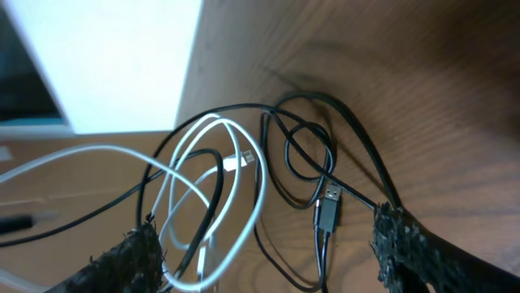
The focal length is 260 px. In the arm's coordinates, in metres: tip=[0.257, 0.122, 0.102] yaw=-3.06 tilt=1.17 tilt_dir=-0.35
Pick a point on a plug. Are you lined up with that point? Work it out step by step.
Plug: at (329, 214)
Where the gripper would land if lowered vertically: (446, 207)
Gap right in the image ≈ -0.088 m
Gap up in the image ≈ -0.027 m
Image right, in the arm's axes = (cos(yaw), sin(yaw)) = (cos(-3.06), sin(-3.06)) = (-0.997, -0.082)
Image up, in the arm's axes = (-sin(yaw), cos(yaw)) = (0.082, -0.997)
Move = gap right × image right + gap up × image up = -0.088 × (-0.997, -0.082) + (-0.027) × (0.082, -0.997) = (0.086, 0.034) m
Goal = tip + move = (0.257, 0.122) + (0.086, 0.034) = (0.343, 0.156) m
Distance to move = √(0.086² + 0.034²) = 0.092 m
Lined up (within 0.02 m)? 0.092 ≥ 0.02, so no
